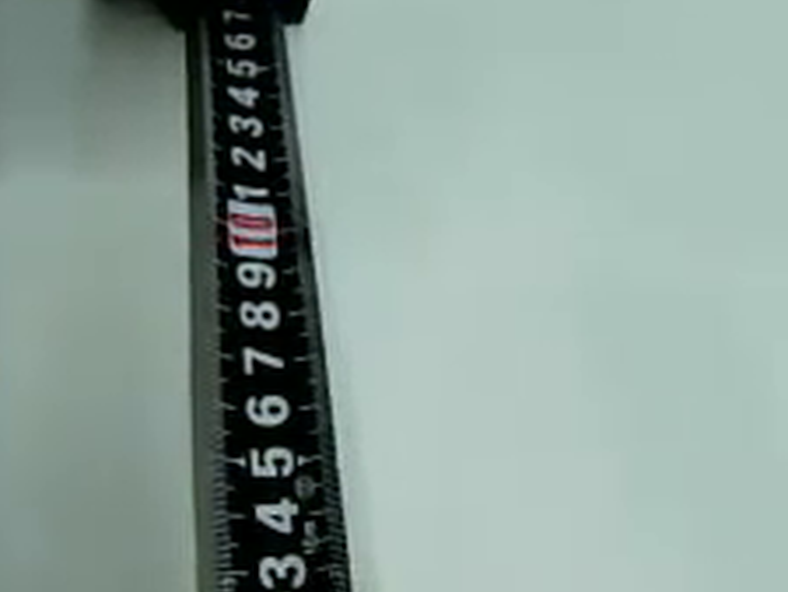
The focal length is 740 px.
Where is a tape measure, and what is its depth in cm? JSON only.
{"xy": [278, 590], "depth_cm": 11.7}
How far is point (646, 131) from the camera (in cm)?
17.9
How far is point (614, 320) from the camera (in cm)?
15.8
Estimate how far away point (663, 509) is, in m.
0.141
